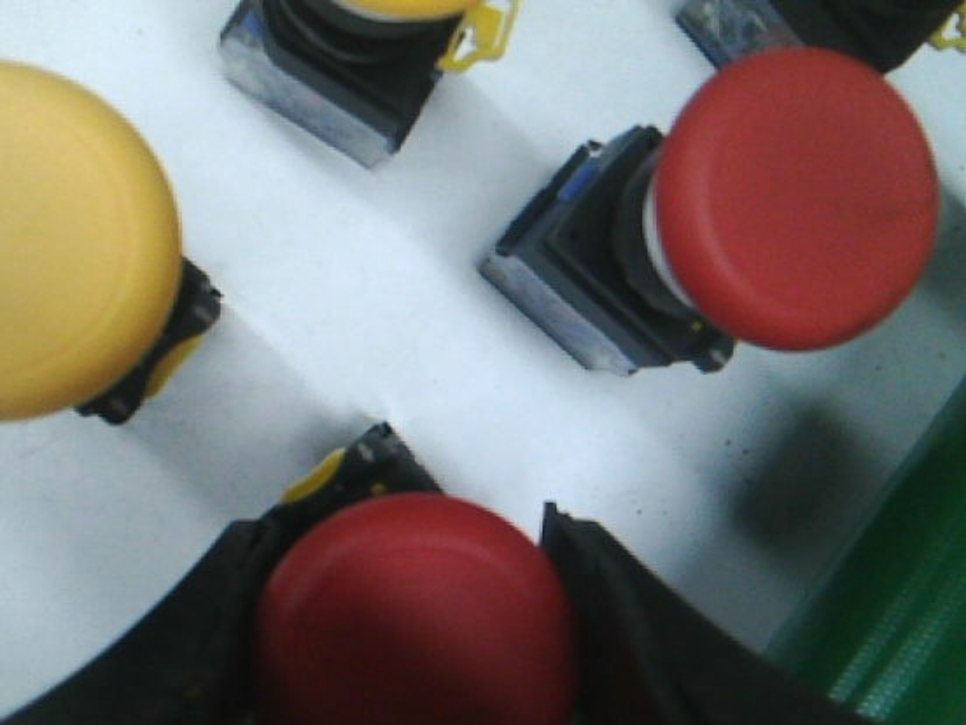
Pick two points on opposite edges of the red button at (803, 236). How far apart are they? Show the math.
True span ≈ 3.7 cm
Edges: (767, 52), (826, 346)
Span in the image = √((826 - 767)² + (346 - 52)²) = 300 px
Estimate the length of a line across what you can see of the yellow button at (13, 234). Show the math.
True span ≈ 3.7 cm
Edges: (13, 63), (13, 417)
Span in the image = 417 - 63 = 354 px
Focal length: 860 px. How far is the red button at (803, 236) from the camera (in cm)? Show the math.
Distance from the camera = focal length × true span / span in the image = 860 × 3.7 / 300 = 10.6 cm
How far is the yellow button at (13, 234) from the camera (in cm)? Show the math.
Distance from the camera = focal length × true span / span in the image = 860 × 3.7 / 354 = 9.0 cm
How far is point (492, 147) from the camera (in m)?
0.18
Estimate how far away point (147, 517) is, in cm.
16.4
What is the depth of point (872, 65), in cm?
16.0
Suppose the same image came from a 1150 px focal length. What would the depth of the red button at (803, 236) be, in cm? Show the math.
Distance from the camera = focal length × true span / span in the image = 1150 × 3.7 / 300 = 14.2 cm
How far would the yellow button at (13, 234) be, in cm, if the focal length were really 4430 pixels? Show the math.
Distance from the camera = focal length × true span / span in the image = 4430 × 3.7 / 354 = 46.3 cm
